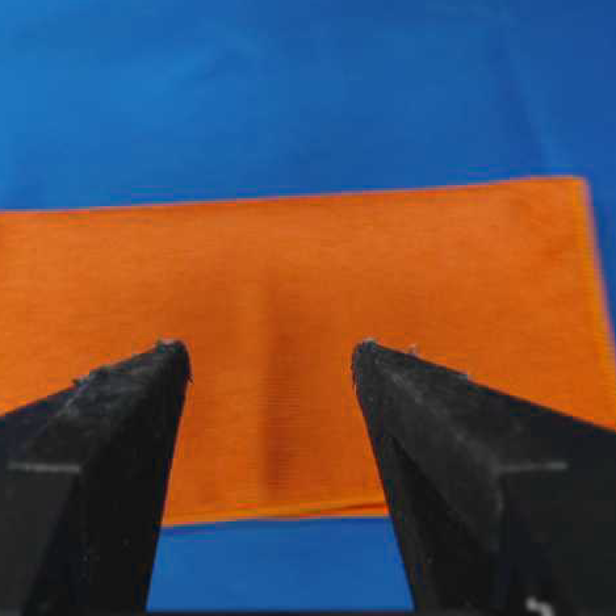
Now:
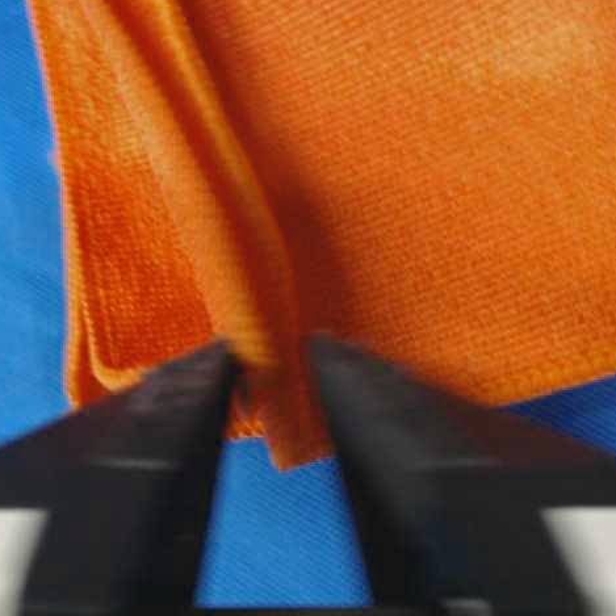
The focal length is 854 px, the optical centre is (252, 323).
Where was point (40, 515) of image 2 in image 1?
on the gripper
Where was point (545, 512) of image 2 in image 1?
on the gripper
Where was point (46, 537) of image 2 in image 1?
on the gripper
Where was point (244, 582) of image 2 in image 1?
out of view
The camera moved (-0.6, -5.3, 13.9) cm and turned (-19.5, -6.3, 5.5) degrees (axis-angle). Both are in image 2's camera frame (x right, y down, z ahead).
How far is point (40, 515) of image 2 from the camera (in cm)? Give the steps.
Same point in image 1: it moves with the camera, so can't triangulate
Depth by eye ≈ 7.8 cm
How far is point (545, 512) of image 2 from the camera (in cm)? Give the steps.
Same point in image 1: it moves with the camera, so can't triangulate
Depth by eye ≈ 7.8 cm
